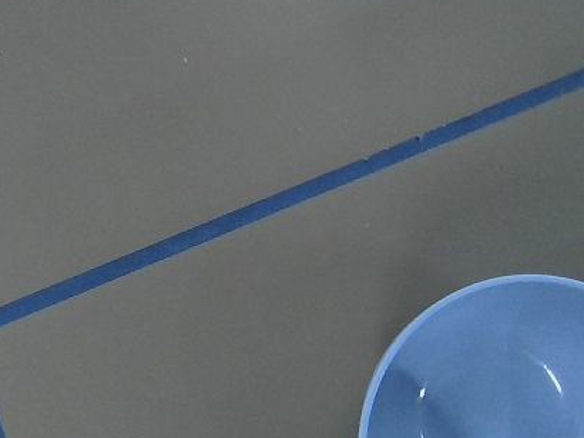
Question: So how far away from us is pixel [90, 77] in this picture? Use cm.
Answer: 35.5 cm or so.

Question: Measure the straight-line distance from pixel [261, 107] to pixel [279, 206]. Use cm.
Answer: It's about 5.6 cm.

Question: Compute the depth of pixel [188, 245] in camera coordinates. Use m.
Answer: Maybe 0.351 m.

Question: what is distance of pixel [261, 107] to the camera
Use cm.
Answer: 36.0 cm from the camera.

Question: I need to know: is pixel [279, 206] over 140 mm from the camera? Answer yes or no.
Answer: Yes.

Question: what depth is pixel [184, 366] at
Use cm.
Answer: Close to 34.6 cm.

